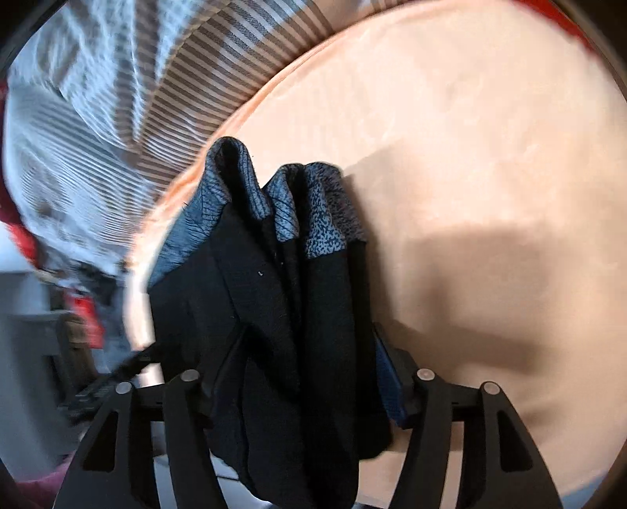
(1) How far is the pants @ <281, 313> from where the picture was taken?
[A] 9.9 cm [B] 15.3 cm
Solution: A
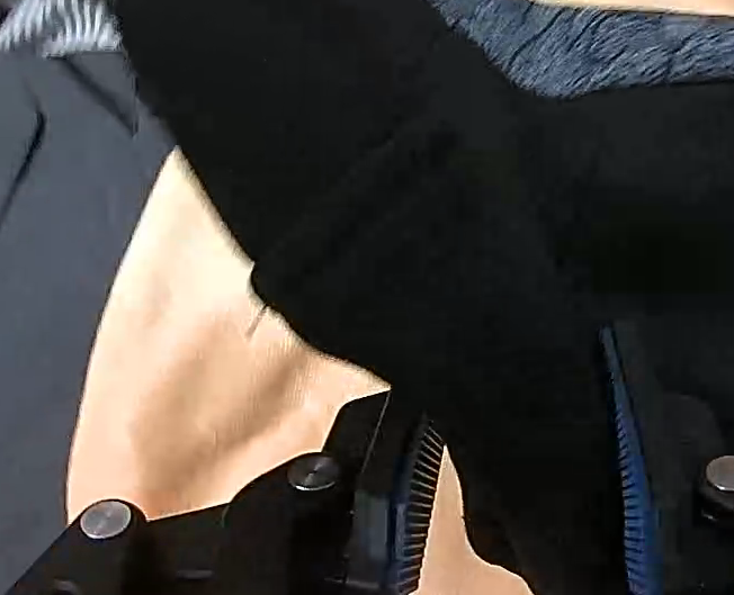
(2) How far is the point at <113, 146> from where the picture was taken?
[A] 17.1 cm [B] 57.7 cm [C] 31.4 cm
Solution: C
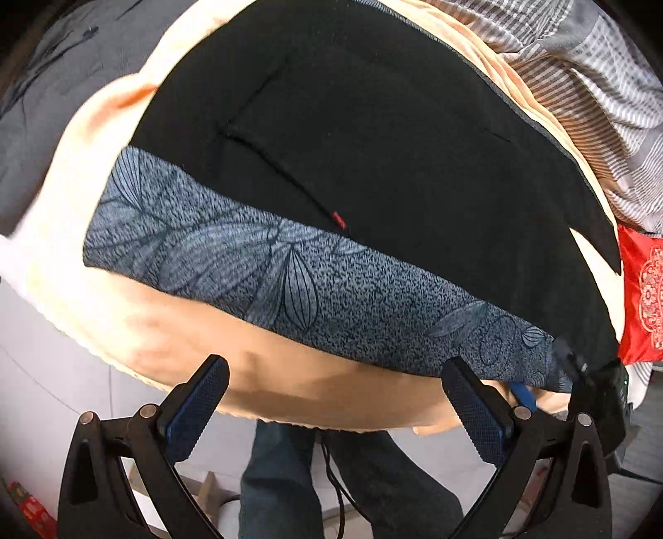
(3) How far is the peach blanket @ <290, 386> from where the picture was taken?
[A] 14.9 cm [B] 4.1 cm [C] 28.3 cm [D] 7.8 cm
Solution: A
